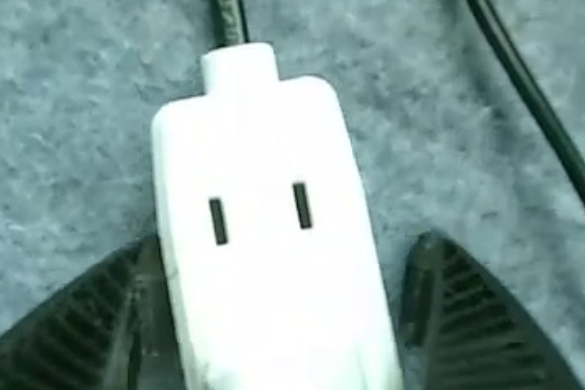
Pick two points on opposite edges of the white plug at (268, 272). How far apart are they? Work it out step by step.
Real size ≈ 2.9 cm
Edge pixels: (169, 292), (375, 252)
Size in pixels = √((375 − 169)² + (292 − 252)²) = 210 px
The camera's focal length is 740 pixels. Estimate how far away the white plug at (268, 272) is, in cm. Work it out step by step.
Distance from the camera = focal length × real size ÷ size in pixels = 740 × 2.9 ÷ 210 = 10.2 cm
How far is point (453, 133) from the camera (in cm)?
12.3
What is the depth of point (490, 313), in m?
0.099
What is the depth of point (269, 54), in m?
0.106
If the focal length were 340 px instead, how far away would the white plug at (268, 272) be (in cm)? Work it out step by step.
Distance from the camera = focal length × real size ÷ size in pixels = 340 × 2.9 ÷ 210 = 4.7 cm
